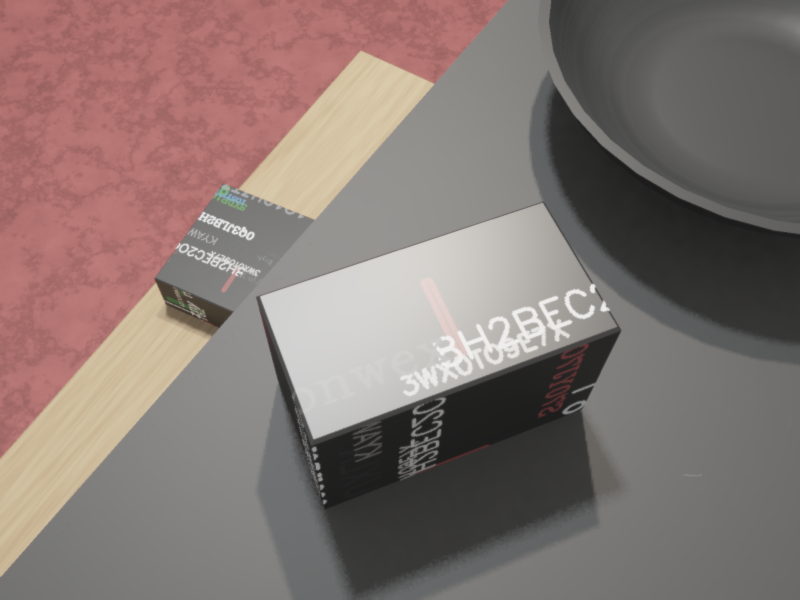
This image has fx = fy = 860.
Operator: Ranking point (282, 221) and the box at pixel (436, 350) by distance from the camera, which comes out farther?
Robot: point (282, 221)
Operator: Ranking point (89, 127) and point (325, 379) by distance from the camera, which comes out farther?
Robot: point (89, 127)
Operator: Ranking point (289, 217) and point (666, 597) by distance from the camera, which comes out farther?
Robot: point (289, 217)
